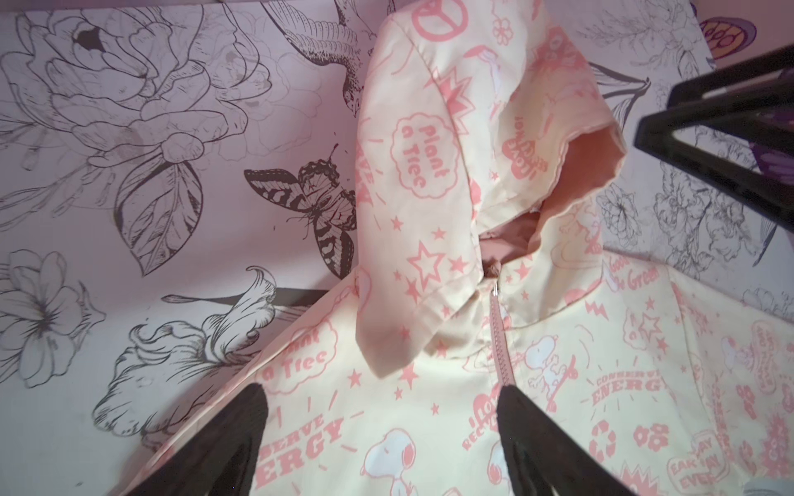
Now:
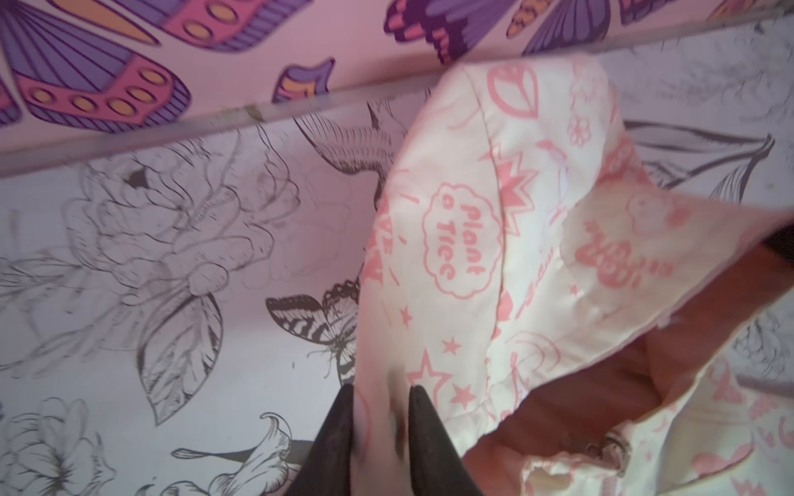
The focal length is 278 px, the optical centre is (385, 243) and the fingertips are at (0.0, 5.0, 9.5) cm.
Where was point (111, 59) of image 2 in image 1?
out of view
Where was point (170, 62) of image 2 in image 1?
out of view
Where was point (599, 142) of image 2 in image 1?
[521, 37]
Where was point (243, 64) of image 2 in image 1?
out of view
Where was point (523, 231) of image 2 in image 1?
[471, 129]
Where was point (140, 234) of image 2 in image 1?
[101, 97]
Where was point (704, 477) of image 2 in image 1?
[570, 304]
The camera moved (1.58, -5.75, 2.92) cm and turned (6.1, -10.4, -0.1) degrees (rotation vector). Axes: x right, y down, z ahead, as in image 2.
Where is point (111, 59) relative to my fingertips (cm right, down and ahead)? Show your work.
Match in image 1: out of view, so can't triangulate
Estimated depth ≈ 16.5 cm
Right of the camera ≈ -16.3 cm
Down from the camera ≈ -10.3 cm
Offset = (right, down, depth) − fingertips = (-16.3, -10.3, 16.5) − (0.0, 5.0, 9.5) = (-16.3, -15.3, 7.0) cm
Would closing now pinch that exact spot? no
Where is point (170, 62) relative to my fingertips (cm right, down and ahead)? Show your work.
Match in image 1: out of view, so can't triangulate
Estimated depth ≈ 17.7 cm
Right of the camera ≈ -13.7 cm
Down from the camera ≈ -10.9 cm
Offset = (right, down, depth) − fingertips = (-13.7, -10.9, 17.7) − (0.0, 5.0, 9.5) = (-13.7, -15.9, 8.2) cm
Would closing now pinch that exact spot? no
